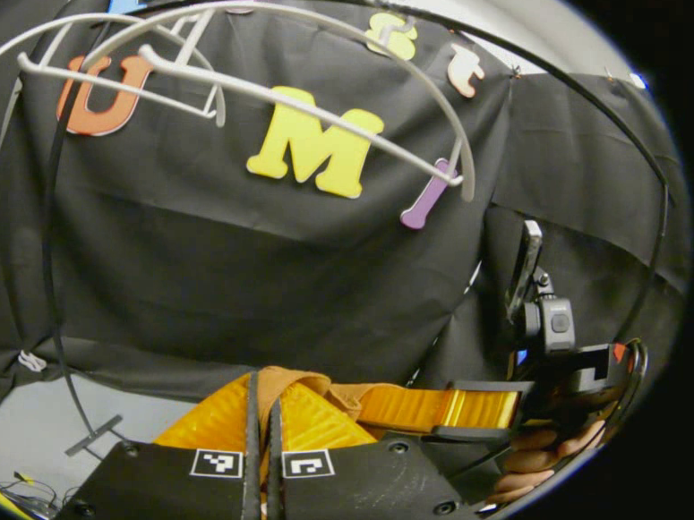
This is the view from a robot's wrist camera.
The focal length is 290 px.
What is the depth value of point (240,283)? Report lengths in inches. 29.8 in
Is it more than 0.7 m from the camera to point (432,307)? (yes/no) yes
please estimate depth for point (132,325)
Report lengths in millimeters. 681 mm
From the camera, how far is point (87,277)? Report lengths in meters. 0.571 m
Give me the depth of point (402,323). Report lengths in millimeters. 1011 mm
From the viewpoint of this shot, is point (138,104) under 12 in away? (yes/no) no
